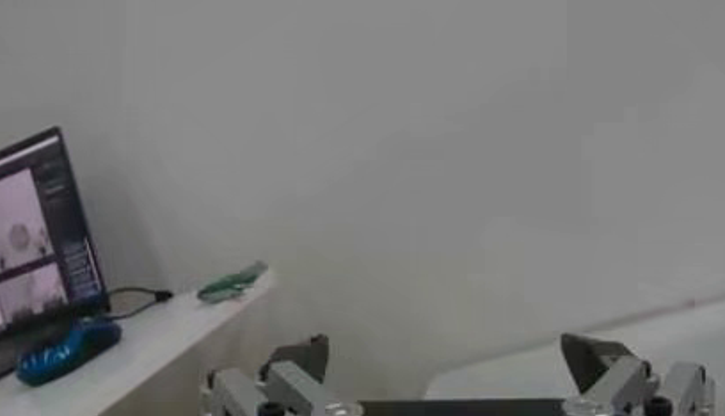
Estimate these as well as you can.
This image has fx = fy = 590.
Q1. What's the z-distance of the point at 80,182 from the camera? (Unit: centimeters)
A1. approx. 88.1 centimetres

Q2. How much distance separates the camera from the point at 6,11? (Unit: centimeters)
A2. approx. 85.5 centimetres

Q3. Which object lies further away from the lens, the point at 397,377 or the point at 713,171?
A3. the point at 397,377

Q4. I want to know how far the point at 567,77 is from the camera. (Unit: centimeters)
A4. approx. 64.3 centimetres

